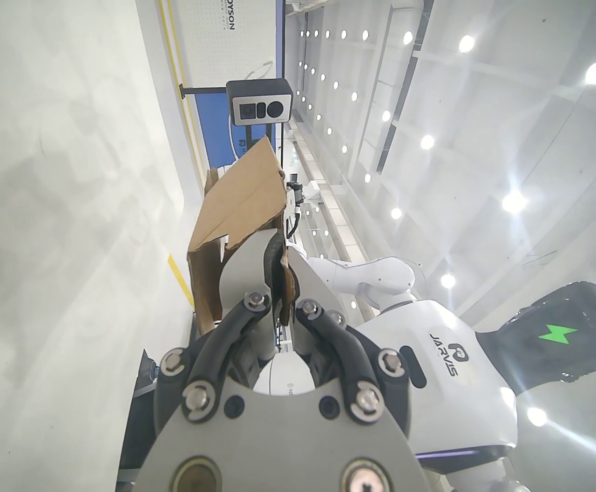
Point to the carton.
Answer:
(242, 200)

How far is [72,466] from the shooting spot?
17.8 centimetres

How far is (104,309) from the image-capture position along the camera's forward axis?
266 mm

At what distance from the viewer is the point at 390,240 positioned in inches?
218.03

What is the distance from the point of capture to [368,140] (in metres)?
5.803

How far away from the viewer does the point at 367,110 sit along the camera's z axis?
5.507 m

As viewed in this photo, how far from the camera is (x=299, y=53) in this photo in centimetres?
660.6

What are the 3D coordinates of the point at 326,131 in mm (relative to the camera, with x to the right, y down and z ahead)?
(1404, -3976, 7390)

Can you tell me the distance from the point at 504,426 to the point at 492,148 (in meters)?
4.508

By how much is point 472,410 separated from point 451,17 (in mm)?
5687

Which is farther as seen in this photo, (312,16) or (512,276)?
(312,16)

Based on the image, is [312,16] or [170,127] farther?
[312,16]

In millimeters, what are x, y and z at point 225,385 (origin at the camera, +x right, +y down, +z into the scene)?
(-17, 39, 63)

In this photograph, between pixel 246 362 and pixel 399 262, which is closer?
pixel 246 362

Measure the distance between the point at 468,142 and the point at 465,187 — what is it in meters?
0.738

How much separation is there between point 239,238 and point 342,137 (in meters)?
7.624

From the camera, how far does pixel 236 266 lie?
109mm

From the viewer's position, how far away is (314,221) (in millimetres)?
6995
